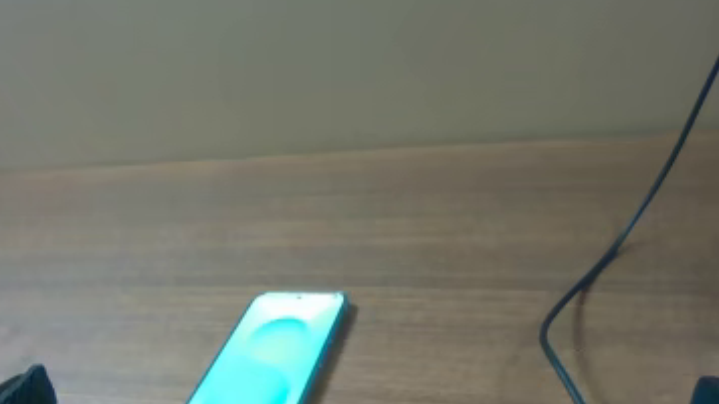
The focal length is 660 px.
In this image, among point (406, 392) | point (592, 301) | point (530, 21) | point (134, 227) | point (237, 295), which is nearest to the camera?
point (406, 392)

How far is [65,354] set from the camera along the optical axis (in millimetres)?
449

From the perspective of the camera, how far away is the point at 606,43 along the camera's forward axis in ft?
1.819

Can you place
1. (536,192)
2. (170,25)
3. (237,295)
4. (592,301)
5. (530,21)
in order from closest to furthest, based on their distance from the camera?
1. (592,301)
2. (237,295)
3. (536,192)
4. (530,21)
5. (170,25)

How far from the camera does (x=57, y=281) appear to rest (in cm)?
54.3

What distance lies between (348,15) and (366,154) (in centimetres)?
13.7

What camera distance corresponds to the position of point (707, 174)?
0.498 meters

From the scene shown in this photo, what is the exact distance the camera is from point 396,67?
0.615 meters

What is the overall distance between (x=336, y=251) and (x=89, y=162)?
0.409m

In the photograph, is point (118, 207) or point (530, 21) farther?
point (118, 207)

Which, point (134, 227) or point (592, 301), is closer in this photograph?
point (592, 301)

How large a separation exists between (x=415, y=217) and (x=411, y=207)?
0.017 m

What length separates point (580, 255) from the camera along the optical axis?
43.7cm

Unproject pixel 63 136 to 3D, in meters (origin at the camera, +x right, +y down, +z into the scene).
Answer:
(-0.343, -0.077, 0.761)

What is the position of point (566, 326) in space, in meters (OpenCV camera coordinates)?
(0.120, 0.071, 0.380)

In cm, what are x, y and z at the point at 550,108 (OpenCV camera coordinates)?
(17.6, -8.7, 59.6)

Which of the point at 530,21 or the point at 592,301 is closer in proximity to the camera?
the point at 592,301

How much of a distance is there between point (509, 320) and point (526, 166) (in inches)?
8.18

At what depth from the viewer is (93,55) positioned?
0.693 meters

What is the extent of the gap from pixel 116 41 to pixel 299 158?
22.9 centimetres

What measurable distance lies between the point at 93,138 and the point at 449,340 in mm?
531

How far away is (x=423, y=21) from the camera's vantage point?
0.586m

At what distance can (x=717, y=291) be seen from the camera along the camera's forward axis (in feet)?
1.247
